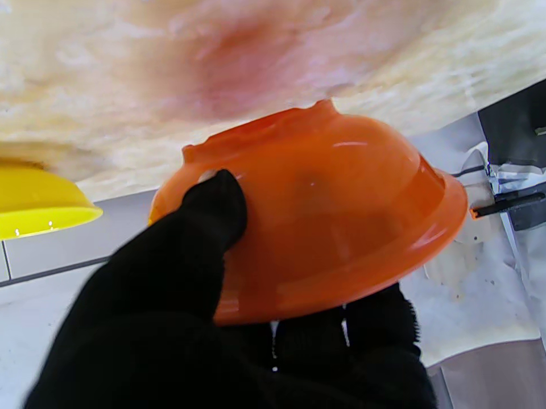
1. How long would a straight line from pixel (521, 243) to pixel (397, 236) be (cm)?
Roughly 134.0 centimeters.
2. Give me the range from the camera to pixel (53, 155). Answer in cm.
Roughly 24.1 centimeters.
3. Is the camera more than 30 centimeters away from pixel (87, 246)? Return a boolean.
True
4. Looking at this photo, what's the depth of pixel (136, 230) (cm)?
Roughly 50.1 centimeters.
